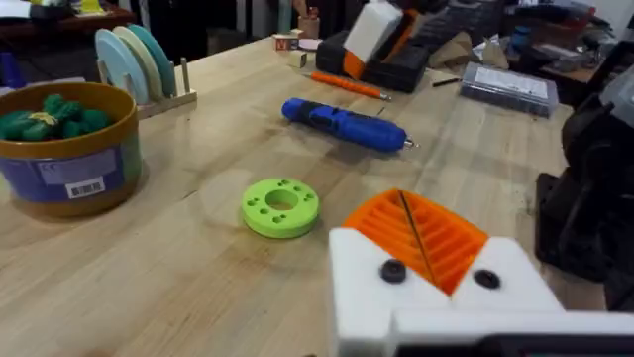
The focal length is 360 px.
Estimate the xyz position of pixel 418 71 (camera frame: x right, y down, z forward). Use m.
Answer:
(0.218, -0.230, 0.755)

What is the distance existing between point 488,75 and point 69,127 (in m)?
0.83

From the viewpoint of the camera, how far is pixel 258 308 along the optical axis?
1.040 feet

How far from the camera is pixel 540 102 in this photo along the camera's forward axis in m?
0.74

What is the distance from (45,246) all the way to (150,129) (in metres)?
0.24

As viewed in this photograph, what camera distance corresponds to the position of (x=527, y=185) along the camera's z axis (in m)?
0.53

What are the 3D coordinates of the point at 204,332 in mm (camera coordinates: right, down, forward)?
(-90, 123, 295)

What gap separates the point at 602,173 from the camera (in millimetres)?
347

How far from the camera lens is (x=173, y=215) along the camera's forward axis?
39.8cm

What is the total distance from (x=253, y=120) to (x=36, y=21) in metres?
1.08

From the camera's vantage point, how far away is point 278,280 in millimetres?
345

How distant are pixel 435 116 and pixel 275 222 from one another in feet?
1.47

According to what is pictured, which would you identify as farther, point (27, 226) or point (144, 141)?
point (144, 141)

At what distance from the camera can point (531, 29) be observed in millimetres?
1339

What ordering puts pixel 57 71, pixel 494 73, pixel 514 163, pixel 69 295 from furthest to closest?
pixel 57 71, pixel 494 73, pixel 514 163, pixel 69 295

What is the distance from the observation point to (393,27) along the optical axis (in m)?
0.40

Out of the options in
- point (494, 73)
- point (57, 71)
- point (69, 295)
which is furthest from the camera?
point (57, 71)

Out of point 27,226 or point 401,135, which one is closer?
point 27,226

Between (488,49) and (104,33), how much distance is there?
0.96m

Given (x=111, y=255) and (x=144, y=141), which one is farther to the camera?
(x=144, y=141)

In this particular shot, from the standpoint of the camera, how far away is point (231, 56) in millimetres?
843

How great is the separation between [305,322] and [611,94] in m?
0.35

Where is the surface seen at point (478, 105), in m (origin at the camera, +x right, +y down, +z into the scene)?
(0.349, -0.162, 0.765)
